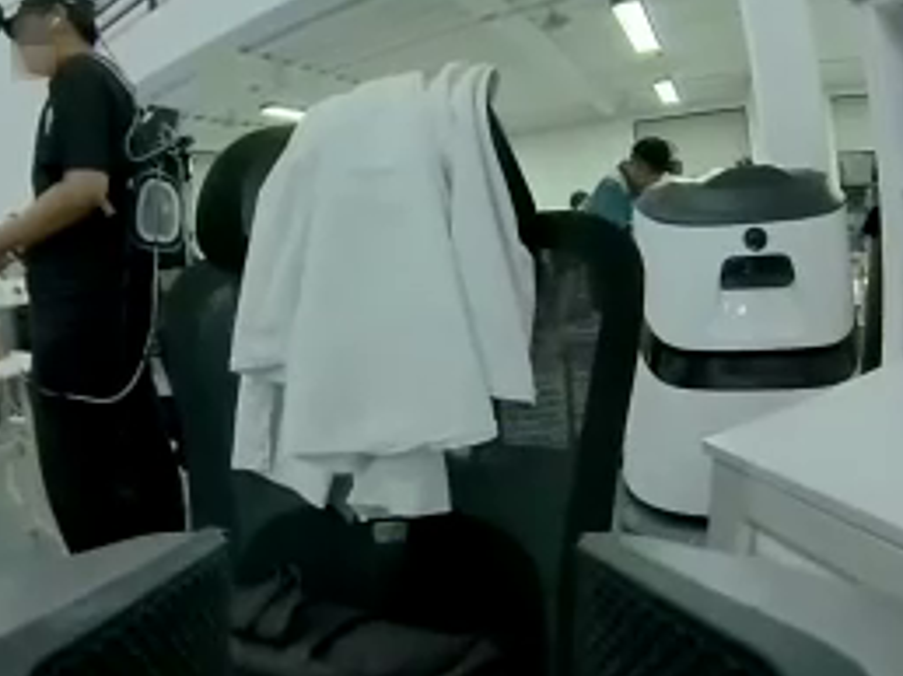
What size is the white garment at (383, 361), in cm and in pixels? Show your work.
Real size ≈ 39.1 cm
Opposite edges: (383, 82), (383, 513)
Size in pixels = 513 - 82 = 431 px
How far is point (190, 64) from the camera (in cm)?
346.1
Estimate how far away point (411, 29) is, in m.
3.759
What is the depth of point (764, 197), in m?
1.071
